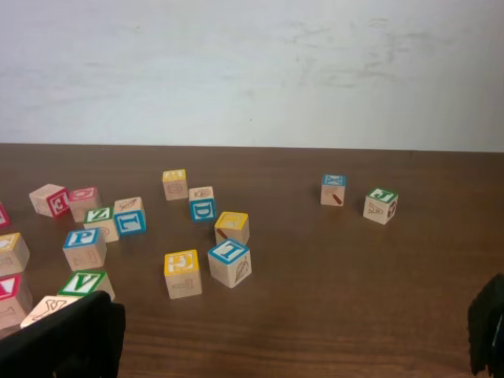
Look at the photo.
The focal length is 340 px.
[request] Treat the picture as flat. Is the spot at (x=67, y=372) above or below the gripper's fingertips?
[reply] below
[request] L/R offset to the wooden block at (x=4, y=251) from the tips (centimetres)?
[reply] left by 27.5
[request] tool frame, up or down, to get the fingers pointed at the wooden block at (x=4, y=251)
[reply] down
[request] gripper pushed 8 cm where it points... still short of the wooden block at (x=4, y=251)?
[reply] yes
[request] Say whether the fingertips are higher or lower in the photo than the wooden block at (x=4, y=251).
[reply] lower
